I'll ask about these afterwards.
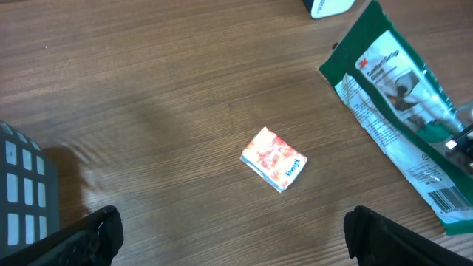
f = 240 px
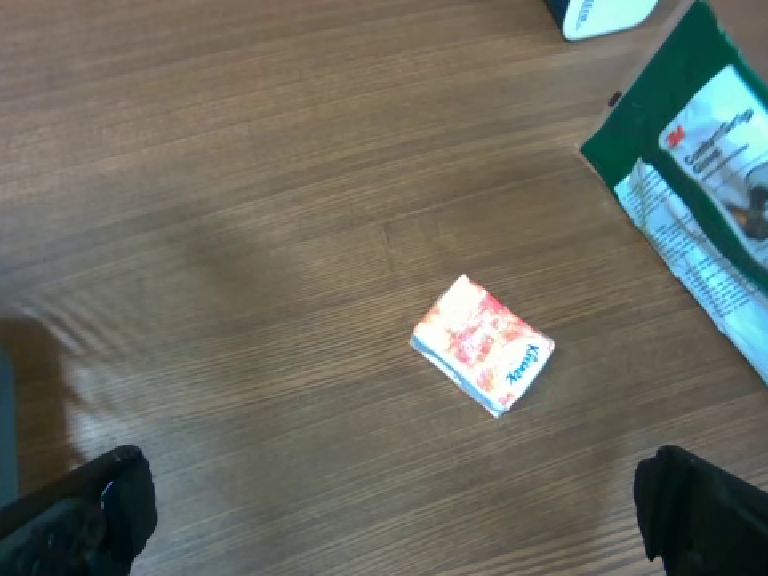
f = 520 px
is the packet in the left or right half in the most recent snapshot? right
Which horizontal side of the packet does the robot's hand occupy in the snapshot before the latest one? left
